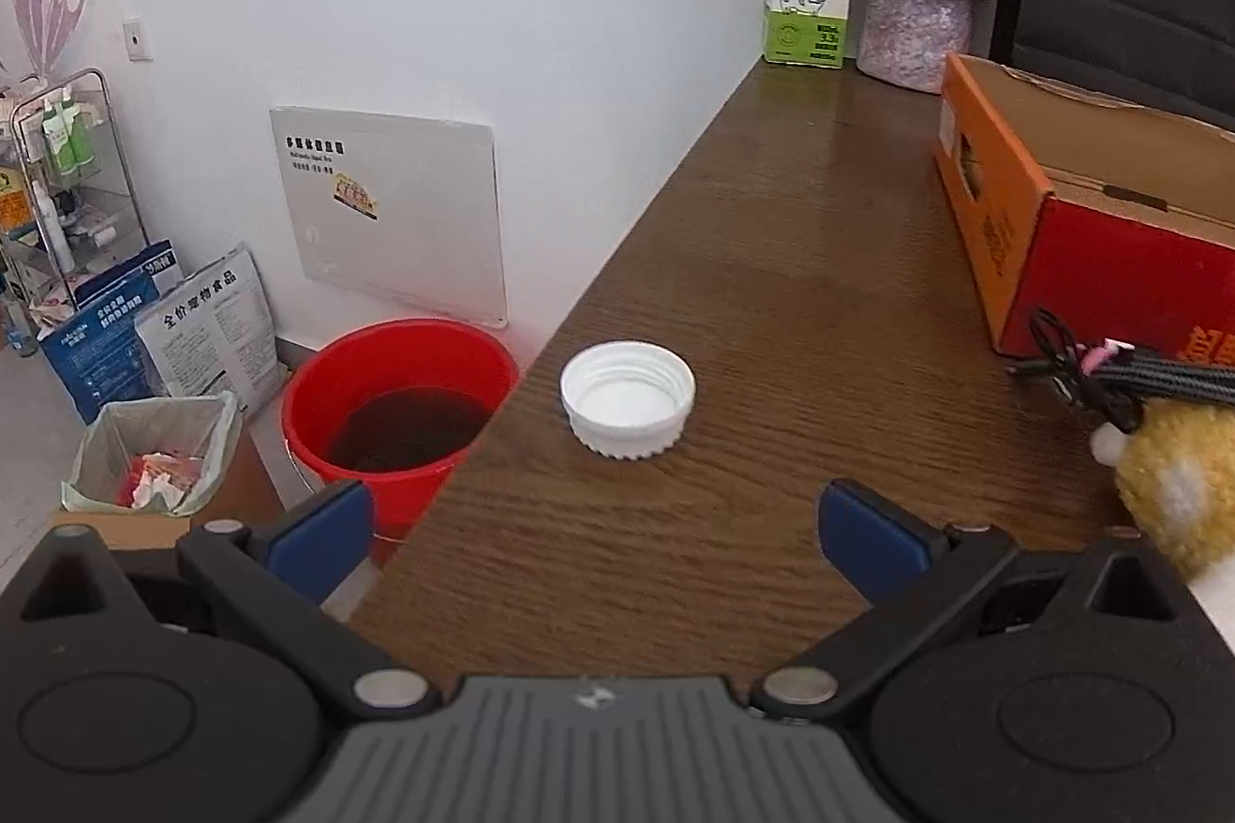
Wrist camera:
Would the horizontal pixel coordinate of the centre be smaller than that of the red box located at column 1153, row 228?
Yes
If the image were cropped to keep only x >= width / 2, would the part of the red box located at column 1153, row 228 be cut out?
No
